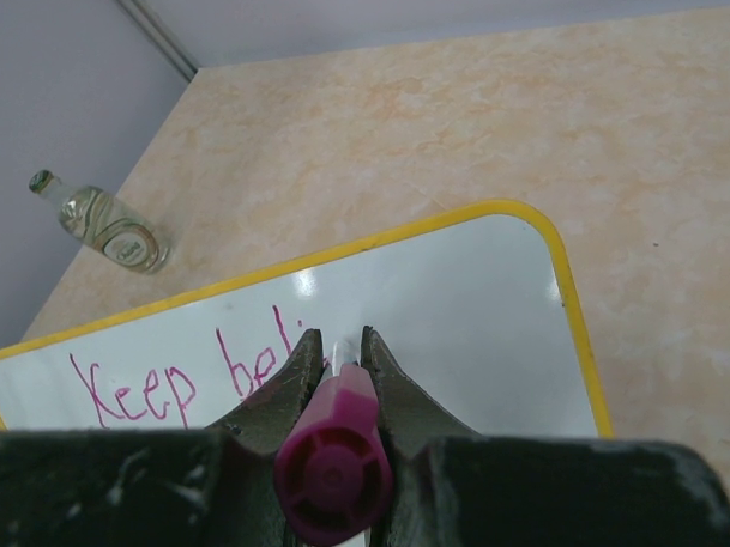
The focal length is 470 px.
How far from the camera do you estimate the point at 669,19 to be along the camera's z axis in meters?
0.45

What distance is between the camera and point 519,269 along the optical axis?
0.18 m

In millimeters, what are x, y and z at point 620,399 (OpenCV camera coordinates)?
(174, 86, 320)

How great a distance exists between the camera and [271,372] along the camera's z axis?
0.23m

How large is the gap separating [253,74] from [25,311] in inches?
20.07

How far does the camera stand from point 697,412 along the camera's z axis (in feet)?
0.98

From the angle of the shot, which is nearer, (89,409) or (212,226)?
(89,409)

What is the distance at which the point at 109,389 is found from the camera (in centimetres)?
26.3

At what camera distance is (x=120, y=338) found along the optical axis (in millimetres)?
252

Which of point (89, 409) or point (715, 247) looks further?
point (715, 247)

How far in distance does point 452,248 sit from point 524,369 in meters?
0.06

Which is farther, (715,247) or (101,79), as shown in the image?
(101,79)

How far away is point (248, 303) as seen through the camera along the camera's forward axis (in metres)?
0.22

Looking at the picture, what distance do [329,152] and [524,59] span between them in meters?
0.24

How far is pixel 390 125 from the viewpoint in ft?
1.79

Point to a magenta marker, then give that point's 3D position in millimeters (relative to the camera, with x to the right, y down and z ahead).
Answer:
(332, 462), at (-5, 28, 68)

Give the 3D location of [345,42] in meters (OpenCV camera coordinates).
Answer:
(-0.027, -0.328, 0.663)

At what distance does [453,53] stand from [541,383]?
0.48 m
